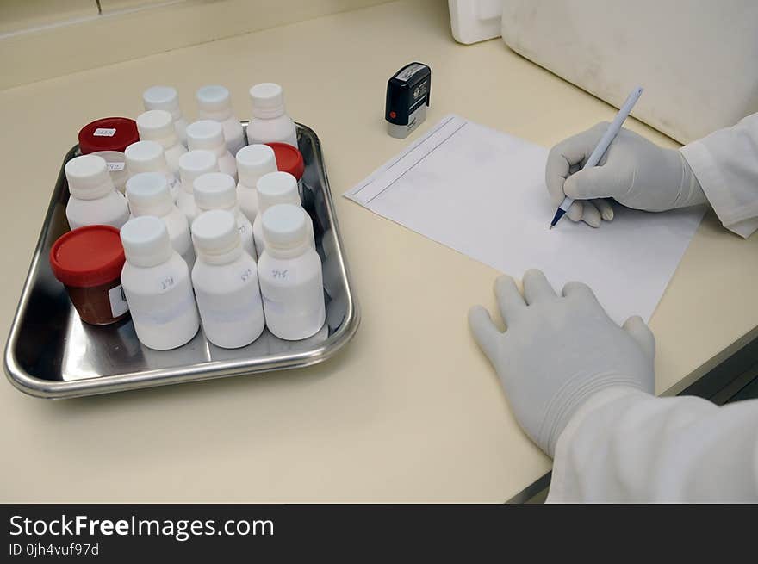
**Question:** Find the true width of the white plastic bottle near x=225, y=282. A rough figure will do. Write numbers in words.
**Answer:** four centimetres

**Question:** how long is the thing, the white plastic bottle near x=225, y=282
A rough figure will do. Write numbers in words.
**Answer:** nine centimetres

**Question:** how wide the white latex glove near x=558, y=352 is? A rough figure will do. Write numbers in words.
**Answer:** eleven centimetres

**Question:** Real size comparison: the blue pen near x=603, y=145 versus the red-capped jar near x=92, y=272. Which is bigger?
**Answer:** the blue pen

